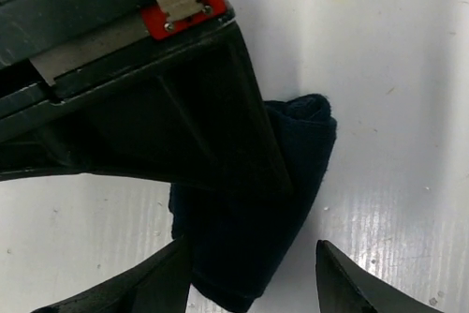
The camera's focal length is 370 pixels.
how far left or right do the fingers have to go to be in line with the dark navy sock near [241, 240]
0.006 m to the left
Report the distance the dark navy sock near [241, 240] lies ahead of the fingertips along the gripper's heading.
Approximately 0.007 m
